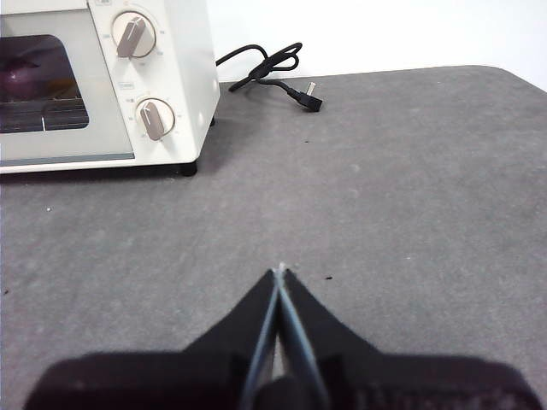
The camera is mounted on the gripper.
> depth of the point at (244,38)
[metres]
0.677 metres
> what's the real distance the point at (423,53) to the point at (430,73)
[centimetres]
4.1 centimetres
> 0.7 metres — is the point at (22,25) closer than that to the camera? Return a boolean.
True
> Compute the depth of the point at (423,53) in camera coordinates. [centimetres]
70.1 centimetres
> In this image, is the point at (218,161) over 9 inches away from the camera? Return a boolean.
True
